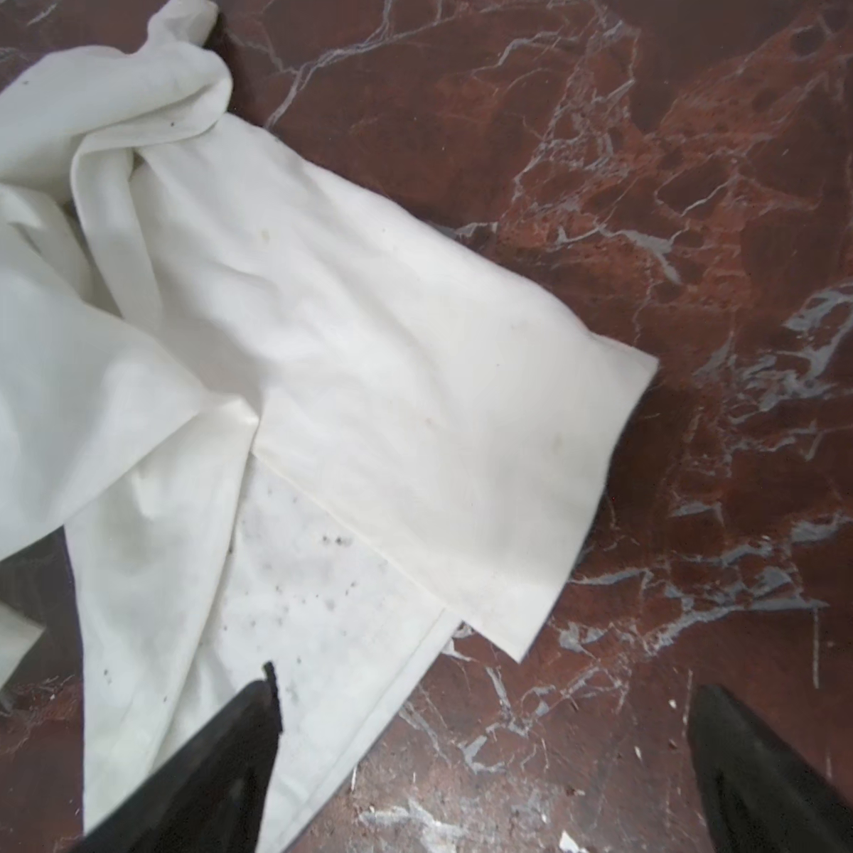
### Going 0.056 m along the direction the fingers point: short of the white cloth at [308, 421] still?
Yep.

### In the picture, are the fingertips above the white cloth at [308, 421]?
Nope.

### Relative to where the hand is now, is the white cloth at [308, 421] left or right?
Left.

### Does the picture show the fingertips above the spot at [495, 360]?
Nope.

